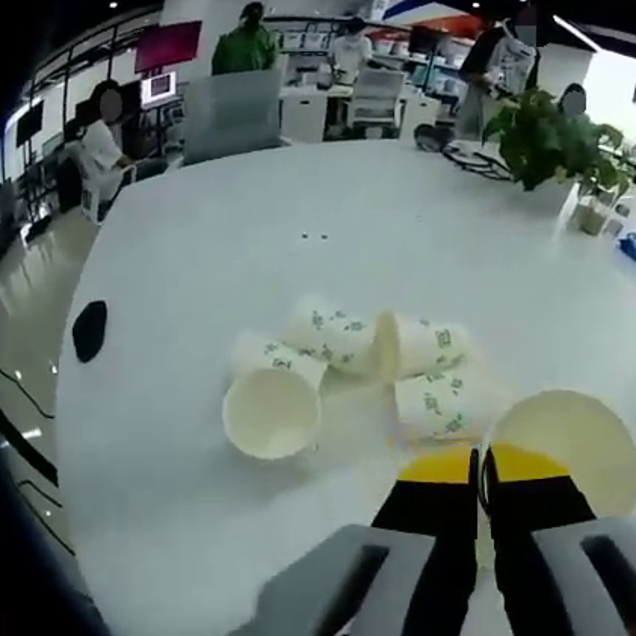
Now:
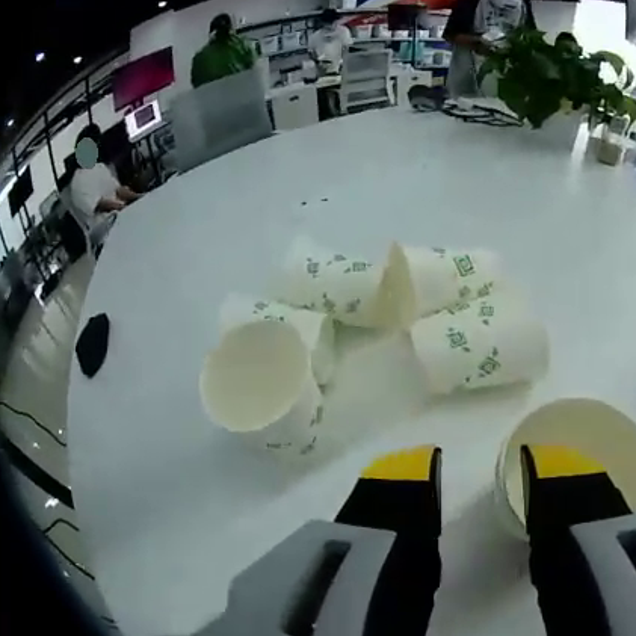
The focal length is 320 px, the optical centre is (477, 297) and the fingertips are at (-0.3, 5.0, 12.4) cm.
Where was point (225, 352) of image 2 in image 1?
[245, 388]
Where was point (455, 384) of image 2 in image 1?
[426, 435]
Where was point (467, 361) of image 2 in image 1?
[437, 421]
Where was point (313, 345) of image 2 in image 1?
[317, 392]
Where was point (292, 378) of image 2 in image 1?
[304, 421]
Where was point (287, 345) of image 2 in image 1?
[300, 393]
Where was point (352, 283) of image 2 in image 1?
[349, 339]
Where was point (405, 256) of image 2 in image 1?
[397, 325]
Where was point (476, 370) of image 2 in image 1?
[443, 428]
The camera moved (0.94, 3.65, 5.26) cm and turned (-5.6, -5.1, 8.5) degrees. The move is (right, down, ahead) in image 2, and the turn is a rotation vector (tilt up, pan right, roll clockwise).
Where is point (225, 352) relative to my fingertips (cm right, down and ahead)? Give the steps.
Same point in image 1: (245, 388)
Lens distortion: too large to triangulate
Estimated depth ~ 14.4 cm
Right of the camera ~ -14.9 cm
Down from the camera ~ 3.3 cm
Offset = (right, down, depth) - fingertips = (-14.9, 3.3, 14.4) - (-0.3, 5.0, 12.4) = (-14.6, -1.7, 2.0) cm
Would closing now pinch that exact spot? no
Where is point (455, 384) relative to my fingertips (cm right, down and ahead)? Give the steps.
Same point in image 1: (426, 435)
Lens distortion: too large to triangulate
Estimated depth ~ 20.4 cm
Right of the camera ~ -1.4 cm
Down from the camera ~ 5.7 cm
Offset = (right, down, depth) - fingertips = (-1.4, 5.7, 20.4) - (-0.3, 5.0, 12.4) = (-1.1, 0.7, 8.0) cm
Would closing now pinch that exact spot? no
